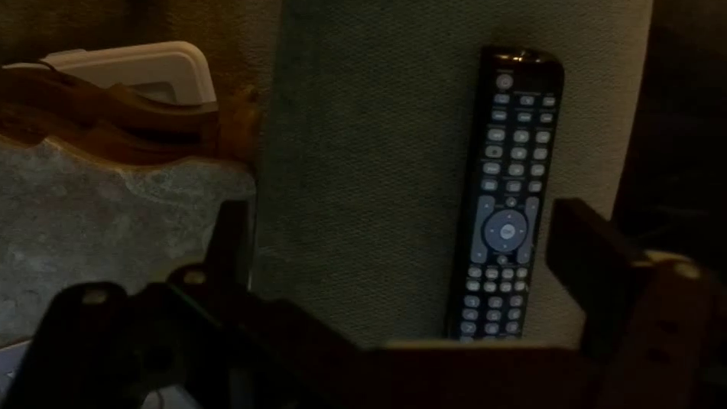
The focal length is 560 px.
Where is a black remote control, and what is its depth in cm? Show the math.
Pixel: (519, 76)
Endpoints: (464, 190), (543, 201)
Size in the image = √((543 - 464)² + (201 - 190)²) = 80 px
Actual size ≈ 4.7 cm
Depth = focal length · actual size / size in the image = 560 · 4.7 / 80 = 32.9 cm
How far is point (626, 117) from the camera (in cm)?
37.6
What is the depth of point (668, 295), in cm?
10.1
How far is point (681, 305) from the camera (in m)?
0.097
